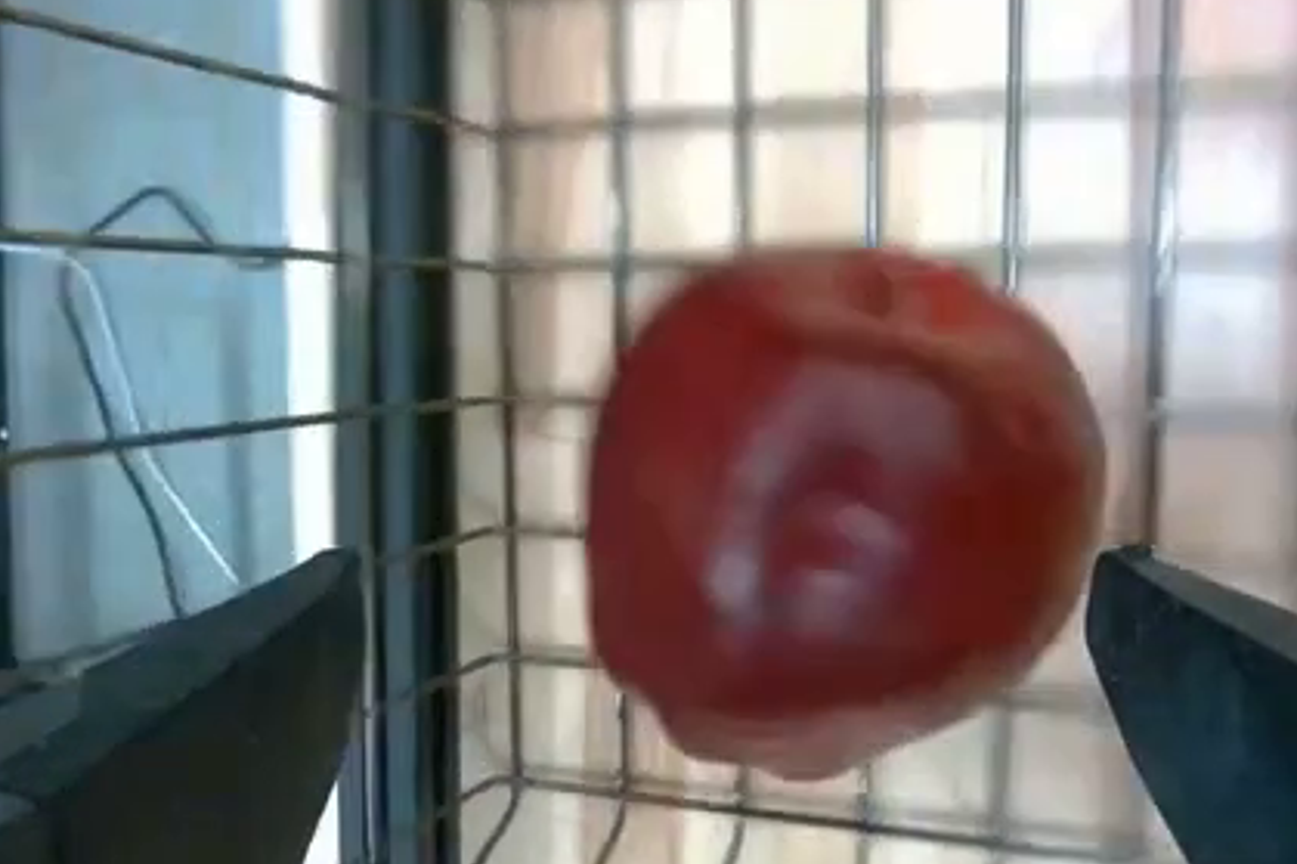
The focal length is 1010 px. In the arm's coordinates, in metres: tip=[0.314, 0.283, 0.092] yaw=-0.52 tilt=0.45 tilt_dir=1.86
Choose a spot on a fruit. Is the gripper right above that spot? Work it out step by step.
Fruit: pixel (837, 509)
Spot straight below the gripper: (781, 555)
Gap right in the picture ~ 0.007 m
Gap up in the picture ~ 0.006 m
Picture right, in the arm's axes = (cos(yaw), sin(yaw)) = (cos(-0.52), sin(-0.52)) = (0.868, -0.497)
Picture up, in the arm's axes = (-sin(yaw), cos(yaw)) = (0.497, 0.868)
Move = gap right * picture right + gap up * picture up = 0.007 * (0.868, -0.497) + 0.006 * (0.497, 0.868) = (0.009, 0.002) m
Target = tip + move = (0.314, 0.283) + (0.009, 0.002) = (0.323, 0.285) m
Distance to move = sqrt(0.009**2 + 0.002**2) = 0.009 m
Lined up (within 0.02 m)? 0.009 < 0.02, so yes
